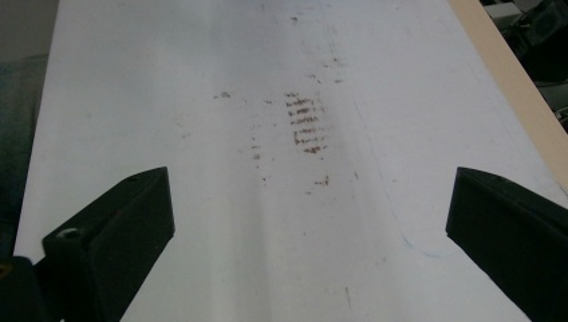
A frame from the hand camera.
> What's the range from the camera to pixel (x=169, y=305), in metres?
0.207m
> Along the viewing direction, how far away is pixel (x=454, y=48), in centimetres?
38.6cm
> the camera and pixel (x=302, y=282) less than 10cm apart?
nope
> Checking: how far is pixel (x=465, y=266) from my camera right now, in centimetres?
25.8cm
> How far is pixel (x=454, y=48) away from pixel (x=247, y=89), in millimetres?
290mm
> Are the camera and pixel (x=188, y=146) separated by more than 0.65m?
nope
